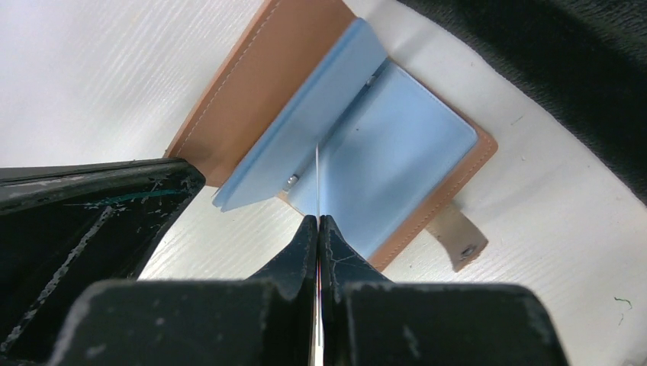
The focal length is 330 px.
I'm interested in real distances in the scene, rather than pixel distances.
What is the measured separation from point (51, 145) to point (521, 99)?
296mm

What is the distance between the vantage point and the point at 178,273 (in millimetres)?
231

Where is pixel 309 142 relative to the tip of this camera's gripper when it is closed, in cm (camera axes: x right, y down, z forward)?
(-0.5, -3.9, 2.3)

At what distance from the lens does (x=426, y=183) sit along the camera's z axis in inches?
6.93

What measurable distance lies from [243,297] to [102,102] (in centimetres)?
23.2

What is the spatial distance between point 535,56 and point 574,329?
0.162 meters

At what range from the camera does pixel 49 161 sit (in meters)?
0.227

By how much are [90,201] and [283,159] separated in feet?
0.279

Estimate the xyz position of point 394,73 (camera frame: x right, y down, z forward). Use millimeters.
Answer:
(38, -58, 173)

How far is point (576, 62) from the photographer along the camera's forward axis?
14.5 centimetres

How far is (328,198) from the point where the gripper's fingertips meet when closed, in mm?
37

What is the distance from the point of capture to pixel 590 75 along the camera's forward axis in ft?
0.476

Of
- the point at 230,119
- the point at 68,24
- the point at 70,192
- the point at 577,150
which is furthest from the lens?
the point at 68,24

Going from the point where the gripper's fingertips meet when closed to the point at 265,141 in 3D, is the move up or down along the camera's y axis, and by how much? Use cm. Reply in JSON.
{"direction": "up", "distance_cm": 3.6}

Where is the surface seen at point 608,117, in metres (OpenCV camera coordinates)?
(0.133, -0.031, 0.151)

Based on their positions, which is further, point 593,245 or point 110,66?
point 110,66

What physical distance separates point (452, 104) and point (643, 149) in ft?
0.285

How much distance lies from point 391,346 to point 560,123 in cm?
18.5

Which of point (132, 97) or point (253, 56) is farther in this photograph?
point (132, 97)

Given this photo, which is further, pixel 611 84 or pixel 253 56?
pixel 611 84

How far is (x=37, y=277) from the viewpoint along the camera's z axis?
0.100 meters

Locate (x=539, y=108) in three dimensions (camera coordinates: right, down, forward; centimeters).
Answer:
(11.5, -4.0, 17.3)

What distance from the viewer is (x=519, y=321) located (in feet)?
0.103

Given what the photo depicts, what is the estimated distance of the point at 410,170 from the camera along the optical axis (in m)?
0.176

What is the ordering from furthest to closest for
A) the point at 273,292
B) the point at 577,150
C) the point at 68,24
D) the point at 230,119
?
the point at 68,24 → the point at 577,150 → the point at 230,119 → the point at 273,292

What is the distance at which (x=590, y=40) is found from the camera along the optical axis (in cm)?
13.9

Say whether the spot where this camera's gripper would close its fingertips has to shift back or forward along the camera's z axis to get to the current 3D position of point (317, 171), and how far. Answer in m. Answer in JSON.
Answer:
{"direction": "forward", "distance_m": 0.036}
